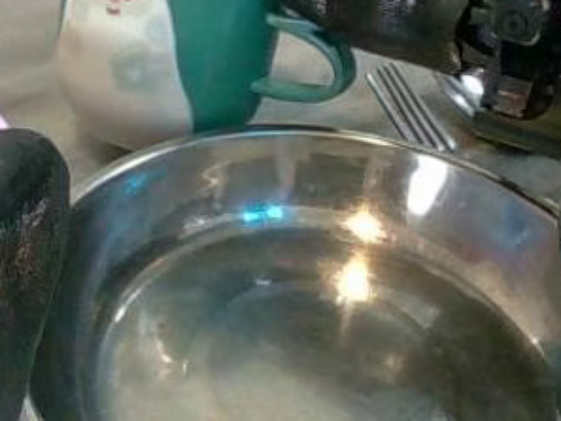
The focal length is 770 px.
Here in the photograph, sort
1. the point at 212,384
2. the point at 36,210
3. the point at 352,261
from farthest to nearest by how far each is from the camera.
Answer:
1. the point at 352,261
2. the point at 212,384
3. the point at 36,210

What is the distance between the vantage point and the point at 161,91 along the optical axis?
0.238 m

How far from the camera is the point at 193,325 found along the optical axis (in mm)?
213

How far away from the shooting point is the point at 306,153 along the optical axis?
249 millimetres

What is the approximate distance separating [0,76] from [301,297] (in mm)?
190

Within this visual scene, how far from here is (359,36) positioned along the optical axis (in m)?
0.226

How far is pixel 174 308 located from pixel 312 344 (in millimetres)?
39

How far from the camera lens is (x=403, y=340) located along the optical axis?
220mm

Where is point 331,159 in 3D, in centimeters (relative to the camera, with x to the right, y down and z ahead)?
(1.7, -1.7, 24.9)

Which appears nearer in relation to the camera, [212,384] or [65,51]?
[212,384]

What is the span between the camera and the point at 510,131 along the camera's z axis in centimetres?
22.5

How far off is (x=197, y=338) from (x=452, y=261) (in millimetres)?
81

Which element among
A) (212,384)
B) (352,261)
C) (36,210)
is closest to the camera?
(36,210)

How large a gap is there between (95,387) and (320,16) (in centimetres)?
12.5

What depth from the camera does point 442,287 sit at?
23.1cm

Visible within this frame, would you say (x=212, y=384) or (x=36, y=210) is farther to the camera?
(x=212, y=384)

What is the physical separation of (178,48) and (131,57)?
0.015 m

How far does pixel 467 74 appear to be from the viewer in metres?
0.215

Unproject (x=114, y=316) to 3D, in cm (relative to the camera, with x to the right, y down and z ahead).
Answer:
(-4.4, 2.7, 20.4)

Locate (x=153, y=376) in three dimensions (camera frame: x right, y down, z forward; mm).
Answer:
(-32, 41, 197)

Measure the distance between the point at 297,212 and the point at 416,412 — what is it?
7.2 cm

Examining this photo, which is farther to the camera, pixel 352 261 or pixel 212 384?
pixel 352 261

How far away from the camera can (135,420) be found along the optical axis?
0.184 metres
